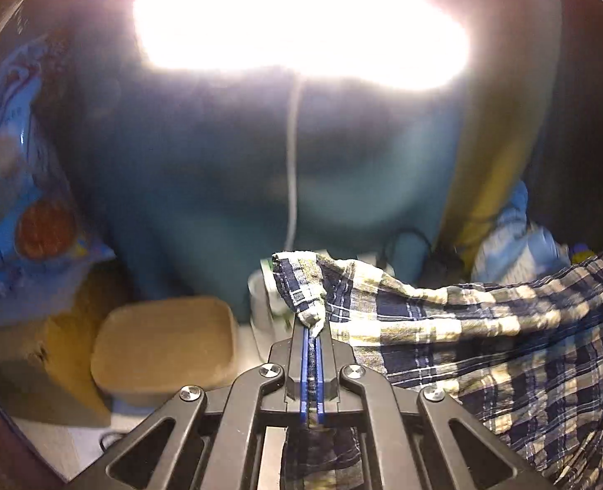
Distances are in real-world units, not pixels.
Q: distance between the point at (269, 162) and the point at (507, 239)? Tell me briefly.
Somewhere around 0.293 m.
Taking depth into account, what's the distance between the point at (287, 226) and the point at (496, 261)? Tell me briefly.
It comes to 0.263 m.
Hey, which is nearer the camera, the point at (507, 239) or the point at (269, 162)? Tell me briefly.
I'd say the point at (269, 162).
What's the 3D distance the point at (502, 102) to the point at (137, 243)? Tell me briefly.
roughly 0.423 m
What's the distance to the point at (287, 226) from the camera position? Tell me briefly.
Looks like 0.248 m.
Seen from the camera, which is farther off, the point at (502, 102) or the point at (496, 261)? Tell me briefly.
the point at (496, 261)
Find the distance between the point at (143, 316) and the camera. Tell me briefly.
Approximately 0.238 m.
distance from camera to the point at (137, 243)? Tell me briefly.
I'd estimate 0.239 m.
